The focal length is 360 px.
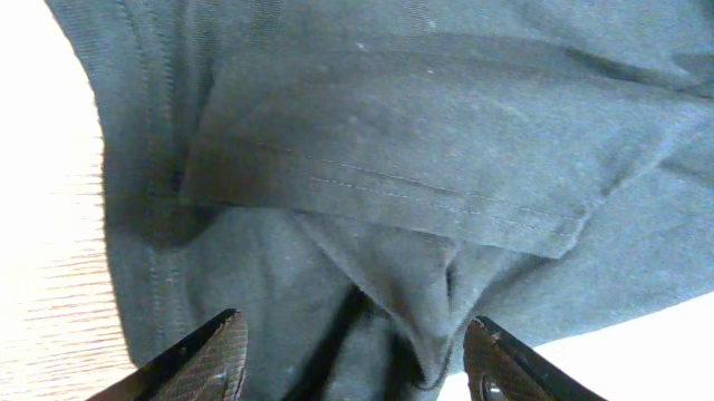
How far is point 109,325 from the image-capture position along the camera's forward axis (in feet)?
0.449

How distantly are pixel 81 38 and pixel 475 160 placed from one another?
0.144m

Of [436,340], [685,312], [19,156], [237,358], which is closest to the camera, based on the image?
[237,358]

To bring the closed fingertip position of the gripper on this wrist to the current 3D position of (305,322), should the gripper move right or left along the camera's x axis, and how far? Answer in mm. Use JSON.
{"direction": "left", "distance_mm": 21}

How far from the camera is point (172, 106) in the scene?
122 mm

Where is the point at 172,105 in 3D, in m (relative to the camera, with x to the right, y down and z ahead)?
(-0.063, -0.033, 0.121)

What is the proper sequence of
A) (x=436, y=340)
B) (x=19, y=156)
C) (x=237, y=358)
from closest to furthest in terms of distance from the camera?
(x=237, y=358) → (x=19, y=156) → (x=436, y=340)

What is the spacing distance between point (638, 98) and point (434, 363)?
0.141 meters

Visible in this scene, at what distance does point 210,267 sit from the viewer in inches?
5.32

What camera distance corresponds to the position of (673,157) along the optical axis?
166mm

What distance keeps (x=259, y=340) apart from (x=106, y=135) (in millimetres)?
94

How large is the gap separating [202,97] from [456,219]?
10.7cm

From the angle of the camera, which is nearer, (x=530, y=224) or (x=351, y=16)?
(x=351, y=16)

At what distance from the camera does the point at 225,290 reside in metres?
0.138

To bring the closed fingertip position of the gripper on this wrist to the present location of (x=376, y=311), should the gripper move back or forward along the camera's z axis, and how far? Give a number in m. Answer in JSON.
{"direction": "forward", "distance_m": 0.057}

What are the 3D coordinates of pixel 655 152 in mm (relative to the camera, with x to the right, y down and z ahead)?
(133, -22, 160)

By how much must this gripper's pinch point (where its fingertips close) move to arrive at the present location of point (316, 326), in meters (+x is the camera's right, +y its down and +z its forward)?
(-0.017, 0.019, 0.056)

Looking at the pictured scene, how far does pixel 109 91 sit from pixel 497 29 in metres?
0.140

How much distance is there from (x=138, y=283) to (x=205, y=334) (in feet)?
0.240

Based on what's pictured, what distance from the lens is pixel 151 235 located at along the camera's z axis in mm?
129

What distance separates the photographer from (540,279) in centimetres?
16.4

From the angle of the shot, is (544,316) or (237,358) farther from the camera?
(544,316)

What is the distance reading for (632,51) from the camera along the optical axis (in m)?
0.151

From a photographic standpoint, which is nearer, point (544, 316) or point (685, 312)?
point (544, 316)

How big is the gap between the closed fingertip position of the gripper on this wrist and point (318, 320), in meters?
0.060

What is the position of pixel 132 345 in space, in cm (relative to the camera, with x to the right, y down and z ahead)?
(-8.6, 5.5, 13.6)

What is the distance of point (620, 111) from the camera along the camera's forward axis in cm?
15.0
